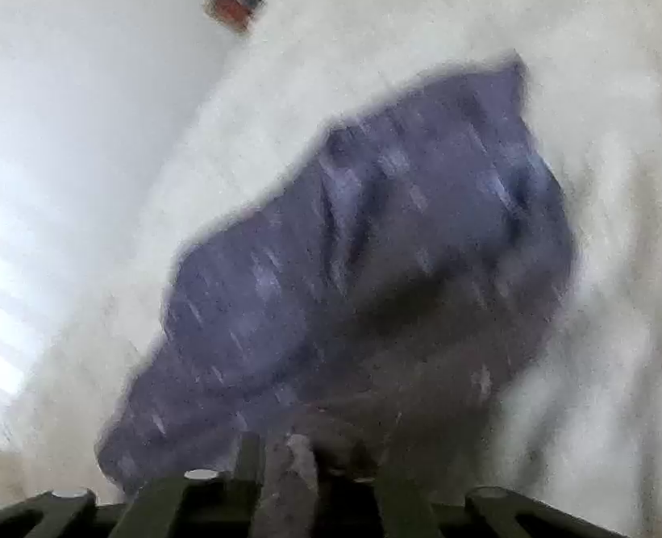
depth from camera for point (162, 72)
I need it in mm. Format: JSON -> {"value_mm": 1730}
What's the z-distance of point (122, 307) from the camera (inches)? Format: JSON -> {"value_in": 31.7}
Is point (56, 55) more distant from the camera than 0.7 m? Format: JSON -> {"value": true}
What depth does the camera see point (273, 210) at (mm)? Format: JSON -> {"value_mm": 547}
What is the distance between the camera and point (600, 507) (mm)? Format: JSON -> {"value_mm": 182}
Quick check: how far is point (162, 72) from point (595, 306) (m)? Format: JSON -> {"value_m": 1.737}
